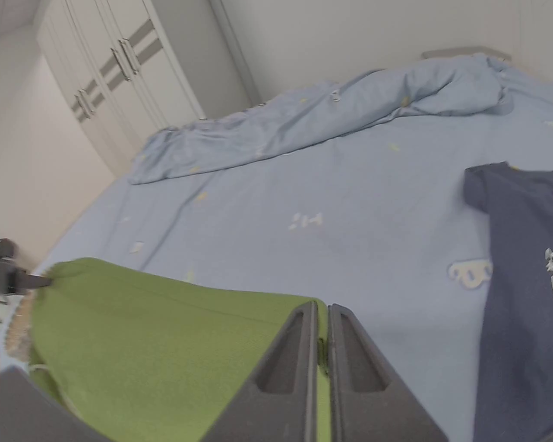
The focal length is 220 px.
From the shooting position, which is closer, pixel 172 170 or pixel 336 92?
pixel 336 92

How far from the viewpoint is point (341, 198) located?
0.33 metres

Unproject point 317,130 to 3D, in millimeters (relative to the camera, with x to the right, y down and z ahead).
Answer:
(91, -209, 488)

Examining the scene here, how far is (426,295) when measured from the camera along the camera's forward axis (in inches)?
7.28

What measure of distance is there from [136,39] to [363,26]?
1.29 m

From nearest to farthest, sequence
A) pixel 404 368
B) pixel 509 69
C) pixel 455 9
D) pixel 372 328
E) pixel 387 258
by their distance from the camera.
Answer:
pixel 404 368 → pixel 372 328 → pixel 387 258 → pixel 509 69 → pixel 455 9

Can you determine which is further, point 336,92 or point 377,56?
point 377,56

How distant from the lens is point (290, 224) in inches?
13.35

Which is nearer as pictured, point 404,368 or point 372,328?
point 404,368

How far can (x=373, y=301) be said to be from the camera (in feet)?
0.68

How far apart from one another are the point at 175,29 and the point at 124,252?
1.17m

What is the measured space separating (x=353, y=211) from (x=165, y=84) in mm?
1330

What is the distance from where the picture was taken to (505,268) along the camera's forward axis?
0.464ft

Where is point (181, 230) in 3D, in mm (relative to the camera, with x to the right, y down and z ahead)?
(-196, 22, 457)

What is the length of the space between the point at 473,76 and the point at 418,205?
0.41m

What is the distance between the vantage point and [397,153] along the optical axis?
35.1 cm

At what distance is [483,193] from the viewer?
19.5cm

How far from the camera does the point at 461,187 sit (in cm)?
24.0

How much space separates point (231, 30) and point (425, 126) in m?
1.46

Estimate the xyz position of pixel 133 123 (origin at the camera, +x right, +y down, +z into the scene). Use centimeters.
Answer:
(-105.9, -66.3, 142.0)

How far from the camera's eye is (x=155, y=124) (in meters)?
1.36

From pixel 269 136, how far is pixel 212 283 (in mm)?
377

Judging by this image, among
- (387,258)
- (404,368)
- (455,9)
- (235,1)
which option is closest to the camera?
(404,368)
